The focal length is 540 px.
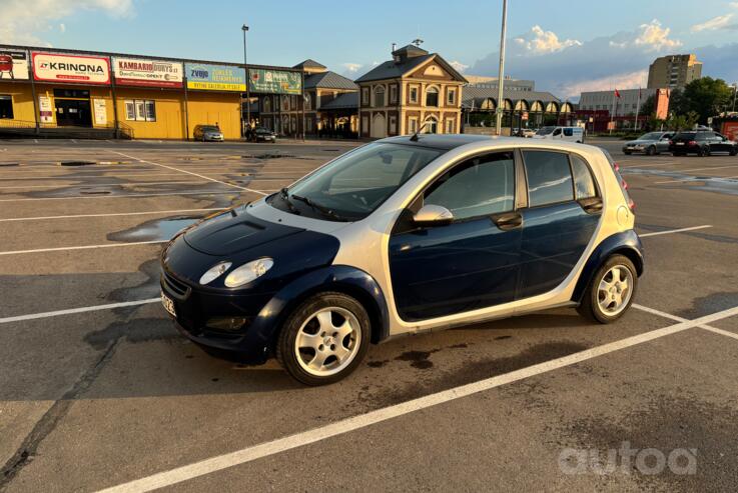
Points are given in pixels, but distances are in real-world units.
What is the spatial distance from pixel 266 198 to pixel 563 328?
2.94 metres

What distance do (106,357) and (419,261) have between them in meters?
2.45

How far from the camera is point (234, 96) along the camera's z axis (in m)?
50.0

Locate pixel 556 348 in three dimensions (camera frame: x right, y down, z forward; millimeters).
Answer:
(1553, 847, 4477)

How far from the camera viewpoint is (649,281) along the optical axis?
6.45 metres

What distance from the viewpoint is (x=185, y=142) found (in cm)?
4203

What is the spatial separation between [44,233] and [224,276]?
6.20 meters

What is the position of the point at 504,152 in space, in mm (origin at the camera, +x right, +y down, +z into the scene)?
(1102, -768, 4402)

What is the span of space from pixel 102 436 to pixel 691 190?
698 inches

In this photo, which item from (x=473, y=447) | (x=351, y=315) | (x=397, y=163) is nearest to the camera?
(x=473, y=447)

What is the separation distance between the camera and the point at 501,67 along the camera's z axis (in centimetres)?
2906

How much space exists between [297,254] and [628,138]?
273 feet

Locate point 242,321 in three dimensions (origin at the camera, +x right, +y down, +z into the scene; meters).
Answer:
(-0.81, 0.48, 3.45)

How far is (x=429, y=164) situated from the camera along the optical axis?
4.09 metres

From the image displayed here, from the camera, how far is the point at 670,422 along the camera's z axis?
3.38m

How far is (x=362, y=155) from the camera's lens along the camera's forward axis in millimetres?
4969

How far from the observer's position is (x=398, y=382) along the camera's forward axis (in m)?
3.81

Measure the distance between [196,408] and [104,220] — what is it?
7.10m

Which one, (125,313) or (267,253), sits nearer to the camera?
(267,253)

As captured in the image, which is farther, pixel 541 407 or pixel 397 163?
pixel 397 163

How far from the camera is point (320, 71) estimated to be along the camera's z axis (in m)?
79.4

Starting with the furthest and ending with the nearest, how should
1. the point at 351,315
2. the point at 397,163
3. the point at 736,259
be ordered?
the point at 736,259 > the point at 397,163 > the point at 351,315

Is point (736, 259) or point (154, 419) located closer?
point (154, 419)
